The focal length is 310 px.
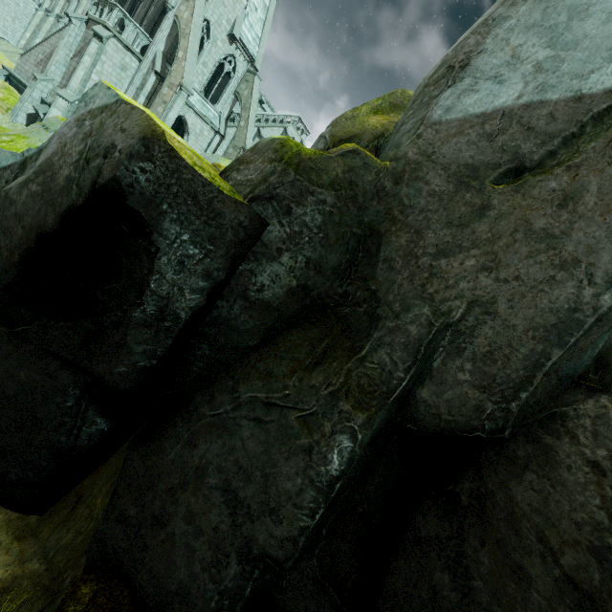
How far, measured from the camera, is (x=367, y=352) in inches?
101

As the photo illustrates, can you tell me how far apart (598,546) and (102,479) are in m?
4.47

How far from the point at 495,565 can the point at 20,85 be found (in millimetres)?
35912

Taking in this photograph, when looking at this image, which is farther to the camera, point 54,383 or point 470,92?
point 54,383

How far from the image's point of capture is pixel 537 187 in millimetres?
2430

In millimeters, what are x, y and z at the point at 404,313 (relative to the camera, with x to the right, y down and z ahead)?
(818, 59, 2529)

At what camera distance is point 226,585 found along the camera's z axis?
274cm

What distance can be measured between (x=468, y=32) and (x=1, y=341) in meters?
5.58

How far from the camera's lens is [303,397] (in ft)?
8.66

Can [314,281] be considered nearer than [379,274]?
No

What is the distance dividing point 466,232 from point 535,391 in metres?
1.32

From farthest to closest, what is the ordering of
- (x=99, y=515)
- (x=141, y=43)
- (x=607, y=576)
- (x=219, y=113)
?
(x=219, y=113) → (x=141, y=43) → (x=99, y=515) → (x=607, y=576)

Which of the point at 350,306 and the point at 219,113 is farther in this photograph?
the point at 219,113

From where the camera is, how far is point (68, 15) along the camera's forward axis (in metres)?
19.9

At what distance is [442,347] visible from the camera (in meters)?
2.48

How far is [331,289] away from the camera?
10.1 feet

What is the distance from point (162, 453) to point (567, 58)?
5.16 metres

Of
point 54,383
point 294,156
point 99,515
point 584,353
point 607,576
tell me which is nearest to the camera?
point 607,576

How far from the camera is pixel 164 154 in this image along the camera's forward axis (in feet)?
7.57

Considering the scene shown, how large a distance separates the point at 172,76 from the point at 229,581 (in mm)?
26434

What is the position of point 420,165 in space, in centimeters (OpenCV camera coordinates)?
(104, -128, 279)

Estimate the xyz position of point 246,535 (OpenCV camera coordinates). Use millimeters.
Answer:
(-523, 2006, 2680)

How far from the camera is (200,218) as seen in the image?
2545mm
